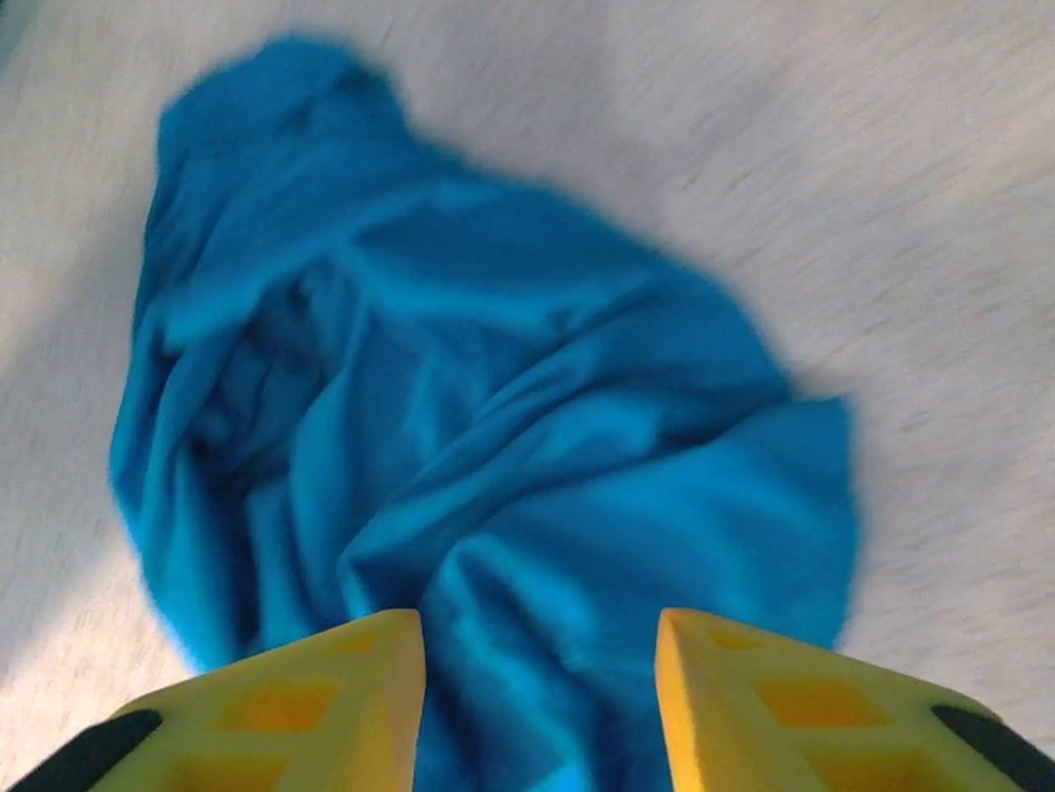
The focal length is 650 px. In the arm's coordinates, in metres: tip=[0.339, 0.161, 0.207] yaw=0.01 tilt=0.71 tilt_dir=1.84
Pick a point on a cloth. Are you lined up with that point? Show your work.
Cloth: at (419, 388)
Spot straight below the gripper: (626, 583)
Error right in the picture ~ -0.091 m
Error up in the picture ~ 0.083 m
Picture right, in the arm's axes = (cos(yaw), sin(yaw)) = (cos(0.01), sin(0.01)) = (1.000, 0.010)
Picture up, in the arm's axes = (-sin(yaw), cos(yaw)) = (-0.010, 1.000)
Move = error right * picture right + error up * picture up = -0.091 * (1.000, 0.010) + 0.083 * (-0.010, 1.000) = (-0.092, 0.082) m
Target = tip + move = (0.339, 0.161) + (-0.092, 0.082) = (0.247, 0.243) m
Distance to move = sqrt((-0.092)**2 + 0.082**2) = 0.123 m
Lined up (within 0.02 m)? 0.123 >= 0.02, so no
